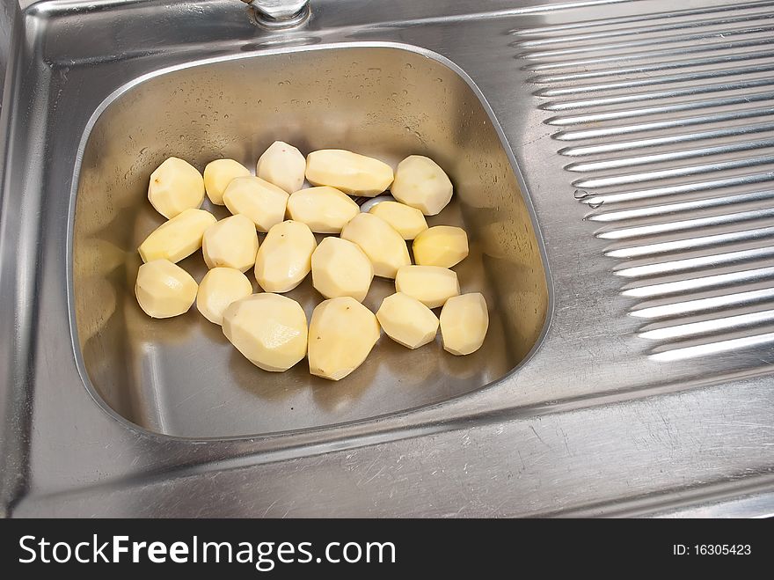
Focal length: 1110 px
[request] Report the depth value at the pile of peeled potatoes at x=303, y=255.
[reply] 100.4 centimetres.
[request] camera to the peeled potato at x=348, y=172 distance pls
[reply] 105.8 centimetres.
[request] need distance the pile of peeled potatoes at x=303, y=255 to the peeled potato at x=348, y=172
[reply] 10.5 centimetres.
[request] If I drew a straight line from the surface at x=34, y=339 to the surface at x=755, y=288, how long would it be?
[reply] 55.6 centimetres.
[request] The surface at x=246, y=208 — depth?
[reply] 103.0 centimetres.
